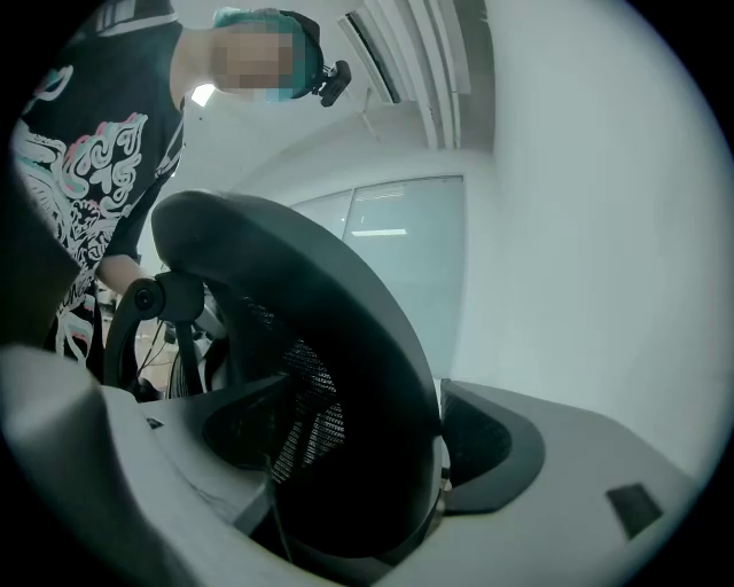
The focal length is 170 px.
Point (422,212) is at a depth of 131.8 cm.
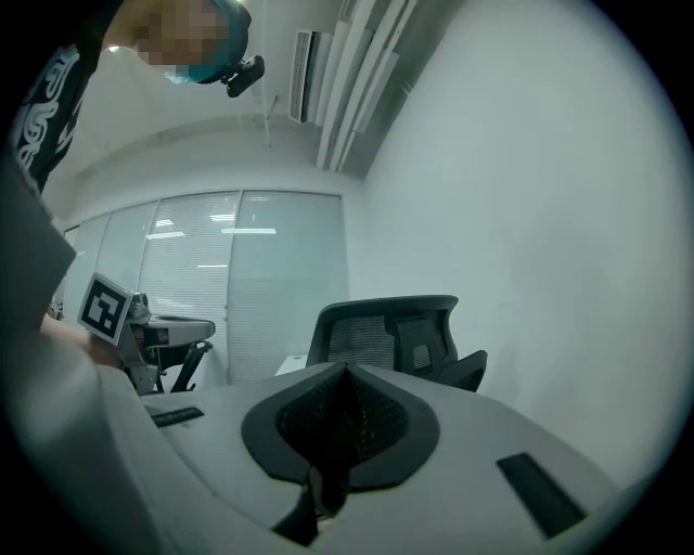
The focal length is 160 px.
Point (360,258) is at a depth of 161.7 cm.
